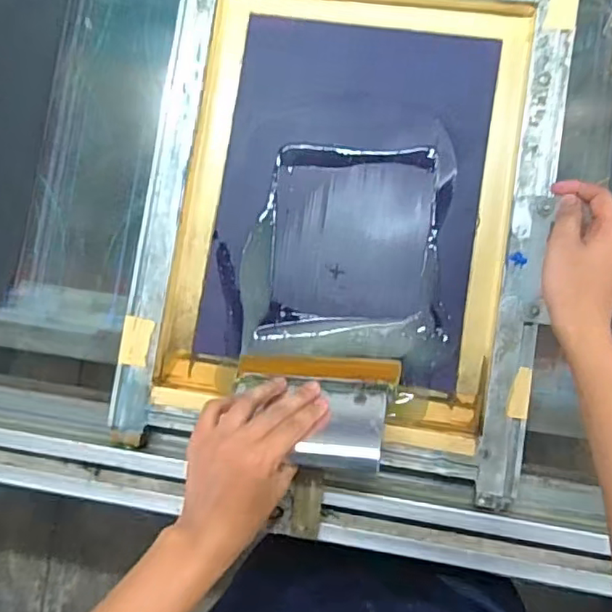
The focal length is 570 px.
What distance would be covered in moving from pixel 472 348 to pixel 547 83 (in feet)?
0.884

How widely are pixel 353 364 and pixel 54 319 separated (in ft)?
1.058

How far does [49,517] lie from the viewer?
1536mm

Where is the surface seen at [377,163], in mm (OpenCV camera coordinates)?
(73, -146, 574)

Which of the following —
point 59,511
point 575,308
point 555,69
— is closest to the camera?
point 575,308

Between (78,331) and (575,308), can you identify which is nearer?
(575,308)

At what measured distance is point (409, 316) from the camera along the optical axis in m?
0.567

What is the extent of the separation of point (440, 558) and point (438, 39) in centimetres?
50.6

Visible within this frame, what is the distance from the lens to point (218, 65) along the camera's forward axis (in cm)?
59.9

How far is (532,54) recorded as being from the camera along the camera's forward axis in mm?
533

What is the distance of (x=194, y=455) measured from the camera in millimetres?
481

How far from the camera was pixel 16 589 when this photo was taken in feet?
5.045

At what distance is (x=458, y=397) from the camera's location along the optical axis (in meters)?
0.565

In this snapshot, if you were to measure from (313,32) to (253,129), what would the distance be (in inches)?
4.70

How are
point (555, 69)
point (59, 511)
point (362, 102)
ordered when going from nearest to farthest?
point (555, 69)
point (362, 102)
point (59, 511)

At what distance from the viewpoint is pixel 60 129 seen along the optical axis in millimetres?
632

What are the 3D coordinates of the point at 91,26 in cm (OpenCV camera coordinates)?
(-23.9, -31.2, 63.2)

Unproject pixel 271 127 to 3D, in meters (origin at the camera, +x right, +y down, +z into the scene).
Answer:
(-0.036, -0.189, 0.597)

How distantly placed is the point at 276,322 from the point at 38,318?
257 millimetres

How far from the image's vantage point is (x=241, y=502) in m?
0.454

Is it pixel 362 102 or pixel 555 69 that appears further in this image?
pixel 362 102

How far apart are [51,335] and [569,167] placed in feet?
1.858

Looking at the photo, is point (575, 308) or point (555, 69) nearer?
point (575, 308)
